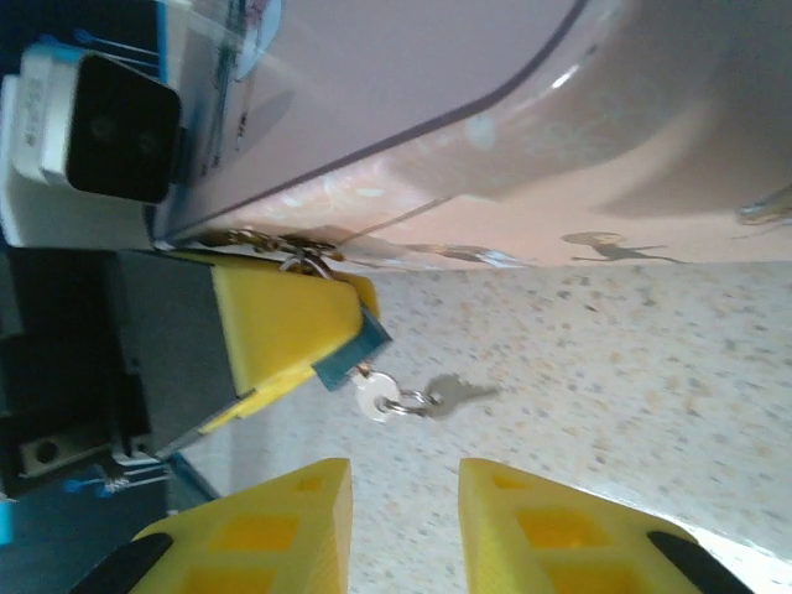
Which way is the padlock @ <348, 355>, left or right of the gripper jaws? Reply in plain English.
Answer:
With the gripper as reference, the padlock @ <348, 355> sits to the left.
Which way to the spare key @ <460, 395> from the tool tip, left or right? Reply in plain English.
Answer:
In the photo, the spare key @ <460, 395> is found to the right of the gripper.
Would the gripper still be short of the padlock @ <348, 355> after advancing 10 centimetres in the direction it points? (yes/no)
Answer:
No.
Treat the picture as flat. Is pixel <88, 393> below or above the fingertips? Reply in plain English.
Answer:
In the picture, pixel <88, 393> is above the fingertips.
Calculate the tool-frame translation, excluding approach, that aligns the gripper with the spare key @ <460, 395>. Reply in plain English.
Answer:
The in-plane displacement from the gripper axis to the spare key @ <460, 395> amounts to 2.8 centimetres to the right and 6.8 centimetres down.
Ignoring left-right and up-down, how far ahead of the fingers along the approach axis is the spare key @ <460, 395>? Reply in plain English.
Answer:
Only counting the approach direction, the spare key @ <460, 395> is forward of the fingertip plane by 11.7 centimetres.
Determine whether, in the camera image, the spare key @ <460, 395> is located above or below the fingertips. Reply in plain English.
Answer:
The spare key @ <460, 395> appears above the fingertips in the camera image.
